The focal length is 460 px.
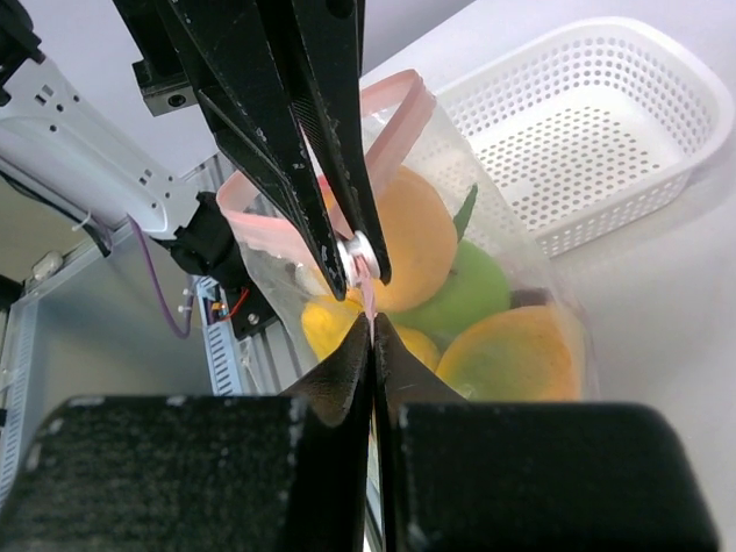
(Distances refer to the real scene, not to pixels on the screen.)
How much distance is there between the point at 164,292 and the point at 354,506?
0.692 m

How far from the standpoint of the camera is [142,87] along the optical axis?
0.156m

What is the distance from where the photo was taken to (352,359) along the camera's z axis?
105 mm

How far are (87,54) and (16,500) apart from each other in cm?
77.8

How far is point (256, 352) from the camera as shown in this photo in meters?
0.555

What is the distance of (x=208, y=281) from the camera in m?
0.652

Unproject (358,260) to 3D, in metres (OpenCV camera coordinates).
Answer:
(-0.003, -0.005, 0.141)

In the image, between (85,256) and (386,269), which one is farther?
(85,256)

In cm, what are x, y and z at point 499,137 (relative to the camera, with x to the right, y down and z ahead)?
(16.4, -17.2, 56.3)

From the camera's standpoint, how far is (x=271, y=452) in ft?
0.107

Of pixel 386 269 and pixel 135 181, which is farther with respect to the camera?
pixel 135 181

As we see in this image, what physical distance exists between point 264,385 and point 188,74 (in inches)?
17.06

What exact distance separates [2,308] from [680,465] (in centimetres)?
110.3

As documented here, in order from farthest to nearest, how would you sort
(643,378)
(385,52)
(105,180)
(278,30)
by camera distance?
(385,52), (105,180), (643,378), (278,30)

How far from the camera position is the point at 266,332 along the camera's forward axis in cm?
56.4

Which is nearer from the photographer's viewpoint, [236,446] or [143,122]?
[236,446]

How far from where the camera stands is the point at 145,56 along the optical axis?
15.3 centimetres

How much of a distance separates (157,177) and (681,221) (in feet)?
1.712

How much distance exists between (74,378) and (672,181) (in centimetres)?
79.8

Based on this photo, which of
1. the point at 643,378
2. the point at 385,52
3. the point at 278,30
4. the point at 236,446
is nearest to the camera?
the point at 236,446

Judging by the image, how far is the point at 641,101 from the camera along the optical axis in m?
0.489

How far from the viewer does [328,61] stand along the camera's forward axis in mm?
119

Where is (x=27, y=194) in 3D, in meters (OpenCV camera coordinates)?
(-0.543, -0.130, 0.723)
